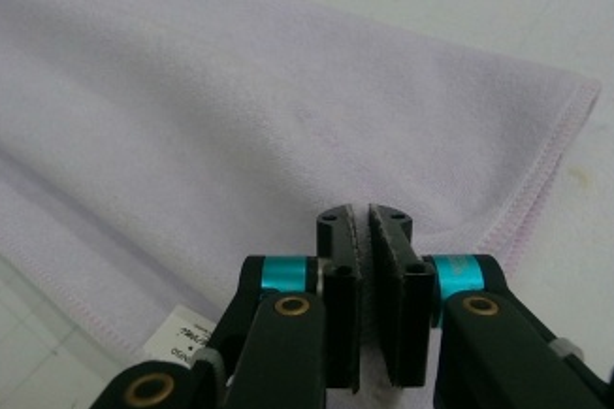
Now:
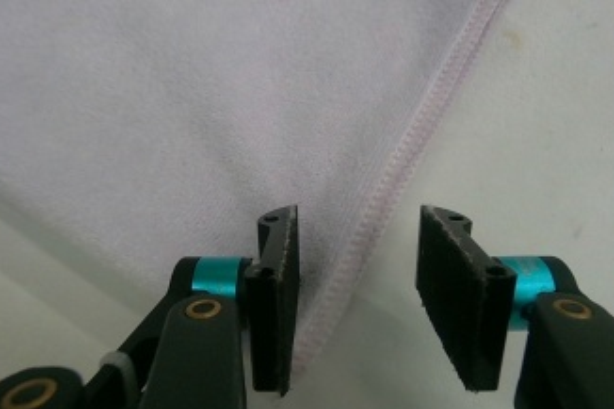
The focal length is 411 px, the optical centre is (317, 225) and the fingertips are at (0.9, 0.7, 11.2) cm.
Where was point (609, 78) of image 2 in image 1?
out of view
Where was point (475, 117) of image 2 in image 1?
[546, 264]
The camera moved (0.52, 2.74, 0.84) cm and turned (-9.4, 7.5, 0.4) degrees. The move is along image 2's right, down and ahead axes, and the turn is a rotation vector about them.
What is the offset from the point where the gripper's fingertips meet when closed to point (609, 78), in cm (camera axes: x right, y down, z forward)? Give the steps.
In image 1: out of view, so can't triangulate
Depth by eye ~ 15.8 cm
Right of the camera = (x - centre x) * depth / focal length = (609 - 317) * 15.8 / 411 = 11.2 cm
Down from the camera = (y - centre y) * depth / focal length = (78 - 225) * 15.8 / 411 = -5.7 cm
Offset = (right, down, depth) - fingertips = (11.2, -5.7, 15.8) - (0.9, 0.7, 11.2) = (10.3, -6.4, 4.6) cm
Would closing now pinch that exact spot? no
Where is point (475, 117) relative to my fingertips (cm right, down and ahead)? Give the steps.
In image 1: (546, 264)
Lens distortion: small
Without the rotation = (546, 264) rotated by (9.4, -7.5, -0.4) degrees = (480, 195)
Disparity in y = 195 - 117 = 78 px
Pixels from centre = 195 - 225 = -30 px
Depth = (focal length * move down - pixels from centre * move ahead) / disparity = (411 * 2.74 - (-30) * 0.84) / 78 = (1126.14 - (-25.2)) / 78 = 1151.34 / 78 = 14.8 cm
Right of the camera = (x - centre x) * depth / focal length = (475 - 317) * 14.8 / 411 = 5.7 cm
Down from the camera = (y - centre y) * depth / focal length = (117 - 225) * 14.8 / 411 = -3.9 cm
Offset = (right, down, depth) - fingertips = (5.7, -3.9, 14.8) - (0.9, 0.7, 11.2) = (4.8, -4.6, 3.6) cm
Would closing now pinch that exact spot? no
